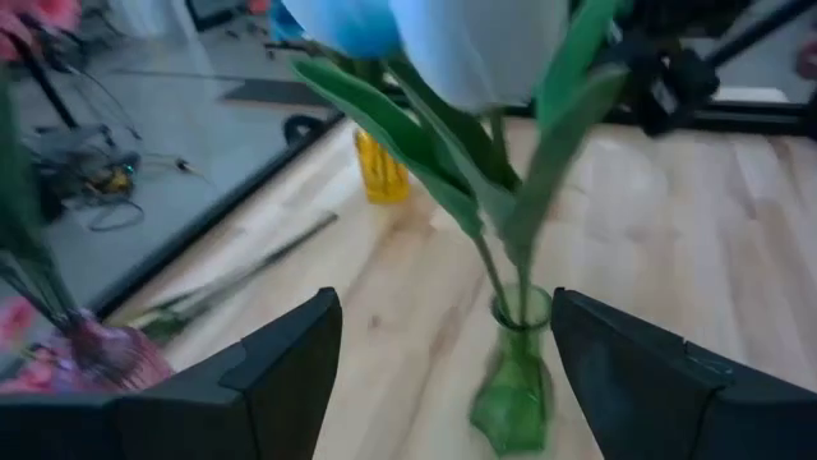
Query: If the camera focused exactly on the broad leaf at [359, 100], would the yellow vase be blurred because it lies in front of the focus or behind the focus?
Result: behind the focus
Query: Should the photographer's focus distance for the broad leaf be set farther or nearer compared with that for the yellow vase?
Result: nearer
